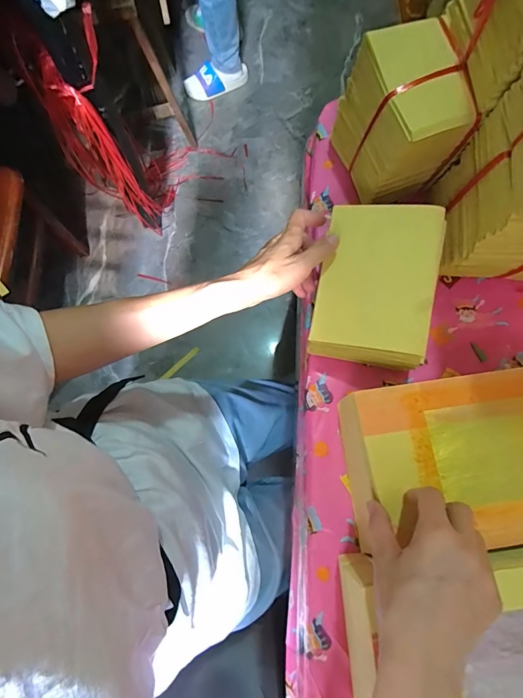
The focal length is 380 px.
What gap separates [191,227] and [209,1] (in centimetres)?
62.5

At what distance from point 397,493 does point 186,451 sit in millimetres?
296

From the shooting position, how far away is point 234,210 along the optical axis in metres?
1.327

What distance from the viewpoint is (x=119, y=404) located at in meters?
0.499

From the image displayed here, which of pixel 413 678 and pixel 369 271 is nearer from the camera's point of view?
pixel 413 678

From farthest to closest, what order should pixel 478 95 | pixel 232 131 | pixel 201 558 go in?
pixel 232 131 > pixel 201 558 > pixel 478 95

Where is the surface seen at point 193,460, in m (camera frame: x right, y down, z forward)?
(-0.097, 0.161, 0.550)

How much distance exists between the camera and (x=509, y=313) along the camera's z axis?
473 mm

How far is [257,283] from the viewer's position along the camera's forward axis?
14.87 inches

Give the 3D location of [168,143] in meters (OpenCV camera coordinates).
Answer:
(-0.332, -0.734, 1.365)

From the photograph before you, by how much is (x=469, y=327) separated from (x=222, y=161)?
1.144 m

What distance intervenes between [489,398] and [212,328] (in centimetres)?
95.2

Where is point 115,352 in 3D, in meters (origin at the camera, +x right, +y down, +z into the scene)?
(-0.146, 0.003, 0.382)

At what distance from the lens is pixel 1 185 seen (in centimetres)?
86.1

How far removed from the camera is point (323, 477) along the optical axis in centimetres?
42.9

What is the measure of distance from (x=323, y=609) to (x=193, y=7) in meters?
1.762

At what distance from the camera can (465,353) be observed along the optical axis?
46.4cm

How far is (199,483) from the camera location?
21.62 inches

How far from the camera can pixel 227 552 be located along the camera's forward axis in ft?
1.735

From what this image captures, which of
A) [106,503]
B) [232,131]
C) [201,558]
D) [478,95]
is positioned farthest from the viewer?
[232,131]

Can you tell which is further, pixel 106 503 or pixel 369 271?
pixel 369 271

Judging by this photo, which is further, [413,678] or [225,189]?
[225,189]

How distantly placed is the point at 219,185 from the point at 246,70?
45.0 cm
